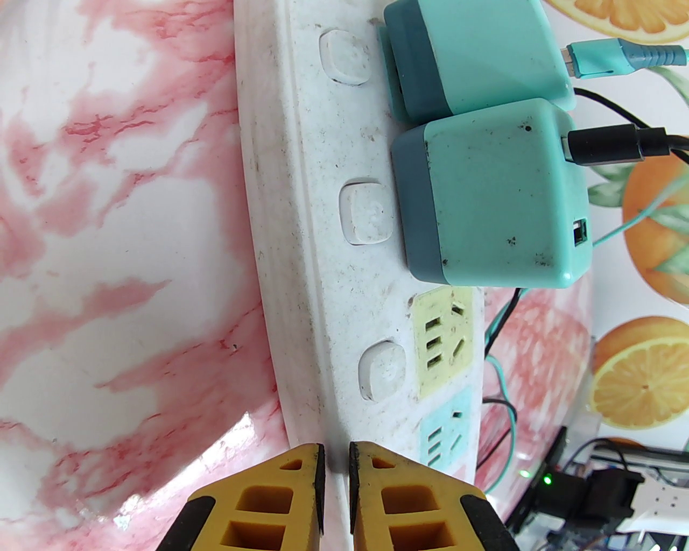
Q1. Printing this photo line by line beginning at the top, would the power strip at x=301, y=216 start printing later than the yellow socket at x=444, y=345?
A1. no

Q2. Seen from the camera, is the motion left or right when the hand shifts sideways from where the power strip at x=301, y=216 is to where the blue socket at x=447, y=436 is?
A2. right

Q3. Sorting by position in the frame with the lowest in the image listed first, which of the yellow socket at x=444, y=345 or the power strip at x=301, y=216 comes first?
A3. the yellow socket

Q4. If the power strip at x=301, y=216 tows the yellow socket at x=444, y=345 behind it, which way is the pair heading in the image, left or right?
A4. left

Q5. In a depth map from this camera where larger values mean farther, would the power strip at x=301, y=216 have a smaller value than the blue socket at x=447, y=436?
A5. yes

